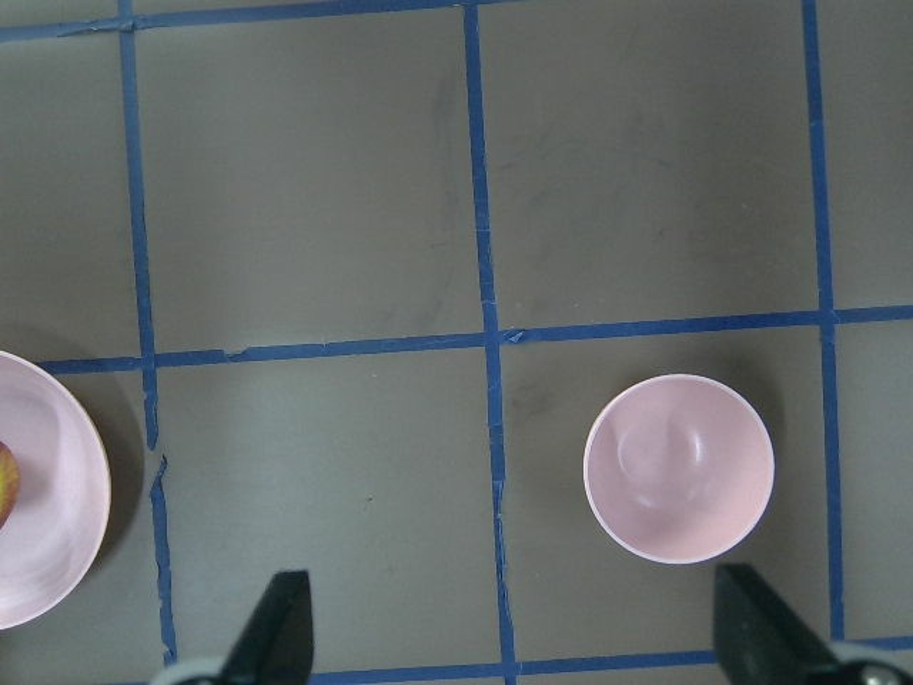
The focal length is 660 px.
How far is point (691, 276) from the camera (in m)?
0.46
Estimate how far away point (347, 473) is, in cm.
46.7
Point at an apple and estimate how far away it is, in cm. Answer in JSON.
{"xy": [7, 464], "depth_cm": 44.7}
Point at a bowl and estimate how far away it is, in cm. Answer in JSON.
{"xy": [679, 450], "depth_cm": 46.0}
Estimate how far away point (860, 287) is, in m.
0.46
